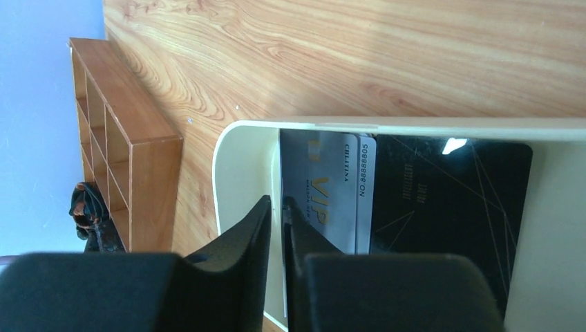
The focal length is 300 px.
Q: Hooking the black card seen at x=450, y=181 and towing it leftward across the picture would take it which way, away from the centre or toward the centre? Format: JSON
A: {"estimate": "toward the centre"}
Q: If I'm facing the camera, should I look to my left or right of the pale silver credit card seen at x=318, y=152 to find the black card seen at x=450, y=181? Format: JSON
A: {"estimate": "left"}
